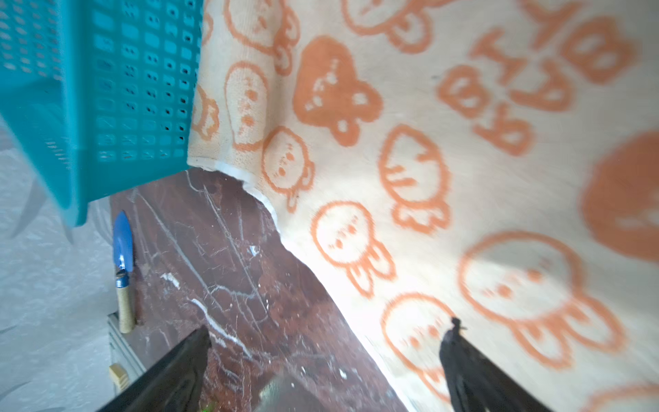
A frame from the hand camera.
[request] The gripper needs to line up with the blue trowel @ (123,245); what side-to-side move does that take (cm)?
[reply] left by 32.3
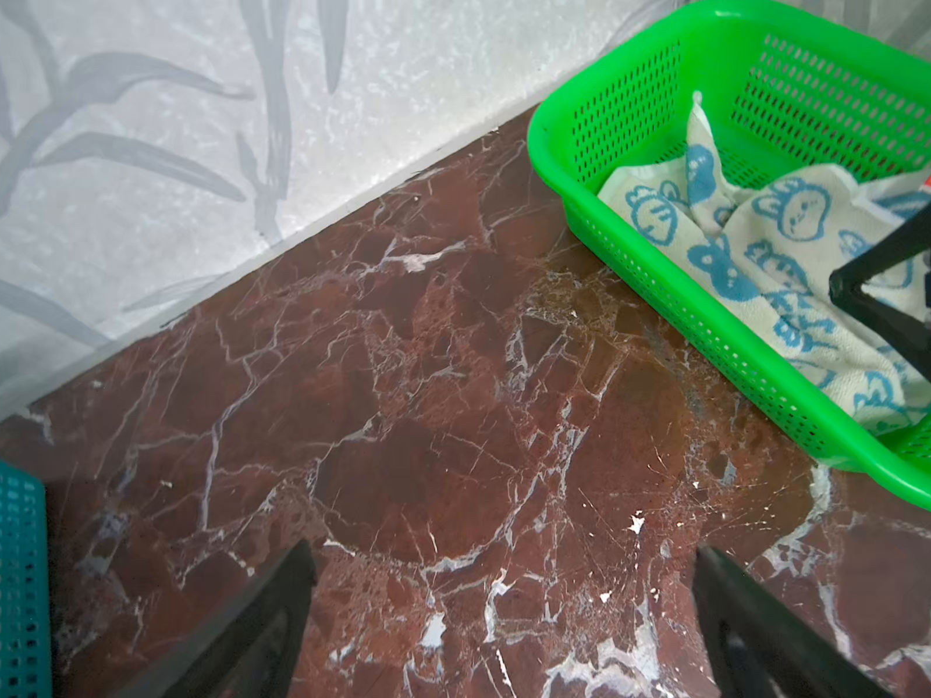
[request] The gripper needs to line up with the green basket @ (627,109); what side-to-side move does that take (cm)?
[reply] right by 12.3
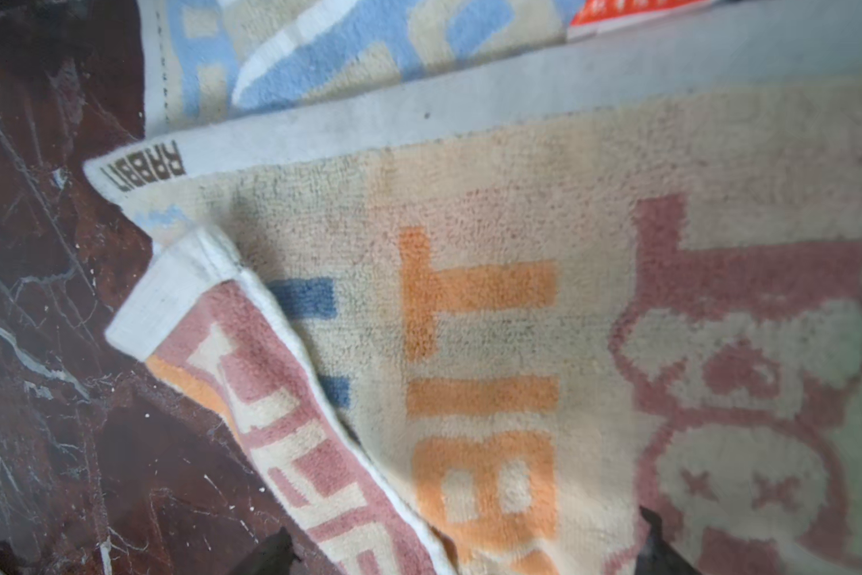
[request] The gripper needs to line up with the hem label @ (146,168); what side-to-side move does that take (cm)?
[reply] left by 10.1
